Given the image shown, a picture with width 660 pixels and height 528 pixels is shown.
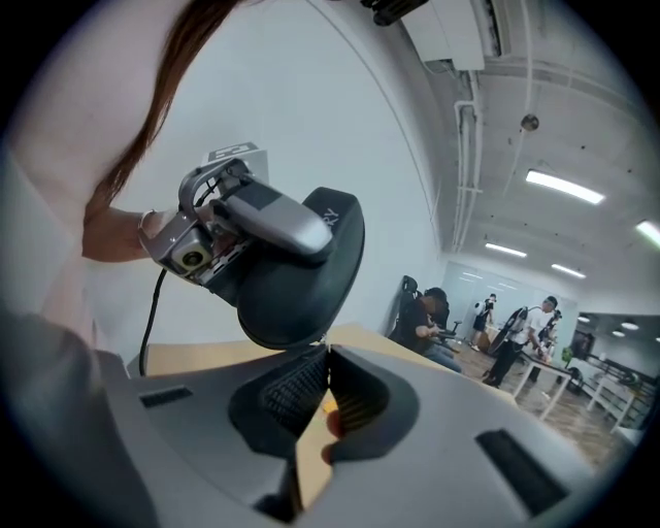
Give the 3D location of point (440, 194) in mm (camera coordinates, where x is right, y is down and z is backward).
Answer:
(1904, -1261, -2216)

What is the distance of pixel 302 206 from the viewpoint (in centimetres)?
9.0

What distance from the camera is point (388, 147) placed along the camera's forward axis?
2.581ft

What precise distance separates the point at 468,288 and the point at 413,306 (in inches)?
149.86

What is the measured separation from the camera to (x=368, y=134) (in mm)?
638

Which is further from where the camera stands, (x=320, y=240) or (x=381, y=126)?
(x=381, y=126)

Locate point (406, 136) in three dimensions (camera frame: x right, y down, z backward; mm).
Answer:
(581, -996, -909)

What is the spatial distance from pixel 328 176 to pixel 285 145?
0.662ft

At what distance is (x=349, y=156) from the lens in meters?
0.592

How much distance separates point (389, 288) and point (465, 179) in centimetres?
197.1

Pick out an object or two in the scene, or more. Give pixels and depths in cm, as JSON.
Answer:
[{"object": "case", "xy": [310, 294], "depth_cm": 8.5}]

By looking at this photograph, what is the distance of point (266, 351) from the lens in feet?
1.463

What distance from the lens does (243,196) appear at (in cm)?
9.0

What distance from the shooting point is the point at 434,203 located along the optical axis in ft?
6.489

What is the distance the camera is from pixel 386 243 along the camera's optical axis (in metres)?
1.062

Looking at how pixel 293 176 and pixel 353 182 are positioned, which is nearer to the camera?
pixel 293 176

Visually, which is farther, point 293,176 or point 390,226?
point 390,226

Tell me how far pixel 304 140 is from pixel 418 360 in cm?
105.7
